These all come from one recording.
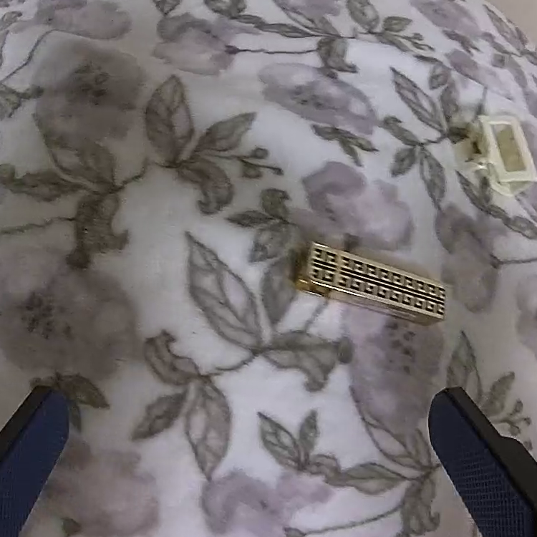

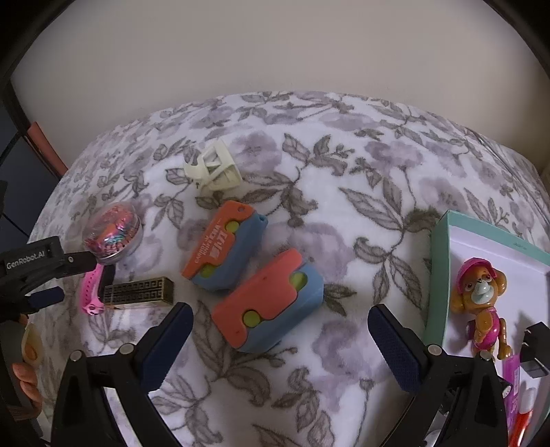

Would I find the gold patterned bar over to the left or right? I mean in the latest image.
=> Left.
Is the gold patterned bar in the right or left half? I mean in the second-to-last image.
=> Right.
